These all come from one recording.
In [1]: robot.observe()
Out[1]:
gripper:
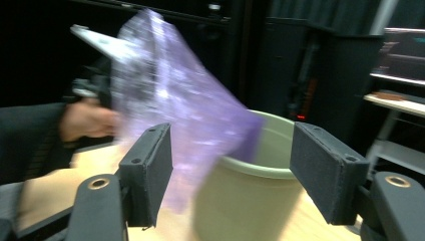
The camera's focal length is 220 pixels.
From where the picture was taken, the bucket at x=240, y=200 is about 29 cm away.
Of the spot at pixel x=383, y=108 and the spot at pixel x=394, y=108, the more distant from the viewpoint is the spot at pixel x=383, y=108.
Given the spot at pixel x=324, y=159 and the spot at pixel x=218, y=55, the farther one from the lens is the spot at pixel x=218, y=55.
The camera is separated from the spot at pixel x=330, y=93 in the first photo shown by 180 cm.
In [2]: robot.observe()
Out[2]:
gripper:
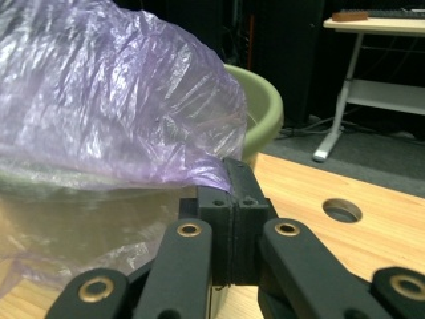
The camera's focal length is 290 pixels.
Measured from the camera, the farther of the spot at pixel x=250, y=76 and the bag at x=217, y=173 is the spot at pixel x=250, y=76.
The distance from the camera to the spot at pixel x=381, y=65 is 174 cm.
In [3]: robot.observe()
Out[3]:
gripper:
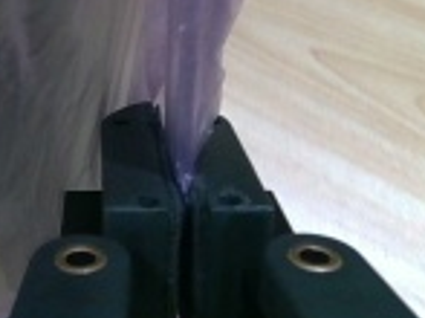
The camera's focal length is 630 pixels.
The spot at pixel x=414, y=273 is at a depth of 20 cm.
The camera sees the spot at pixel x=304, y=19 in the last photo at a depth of 25 cm.
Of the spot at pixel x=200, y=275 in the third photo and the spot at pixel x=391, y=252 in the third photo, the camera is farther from the spot at pixel x=391, y=252 in the third photo.
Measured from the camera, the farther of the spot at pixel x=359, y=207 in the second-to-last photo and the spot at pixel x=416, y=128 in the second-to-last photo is the spot at pixel x=416, y=128 in the second-to-last photo.
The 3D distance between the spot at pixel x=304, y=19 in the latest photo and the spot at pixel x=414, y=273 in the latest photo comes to 10 cm.
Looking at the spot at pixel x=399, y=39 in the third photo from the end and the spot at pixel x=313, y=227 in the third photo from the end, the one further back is the spot at pixel x=399, y=39 in the third photo from the end.
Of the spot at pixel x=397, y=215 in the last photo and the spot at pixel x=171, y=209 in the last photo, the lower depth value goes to the spot at pixel x=171, y=209 in the last photo.
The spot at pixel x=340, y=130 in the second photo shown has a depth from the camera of 193 cm.
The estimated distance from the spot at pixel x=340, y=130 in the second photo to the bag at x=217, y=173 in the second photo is 202 cm.
